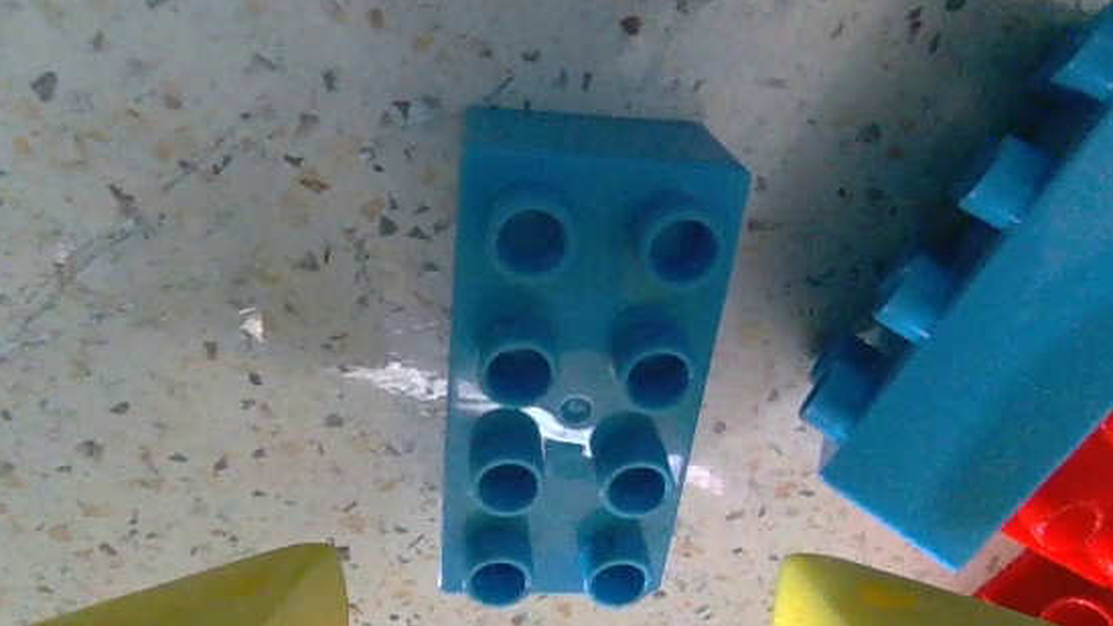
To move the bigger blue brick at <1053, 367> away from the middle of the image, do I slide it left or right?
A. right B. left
A.
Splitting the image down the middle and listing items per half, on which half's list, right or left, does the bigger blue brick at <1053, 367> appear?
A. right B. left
A.
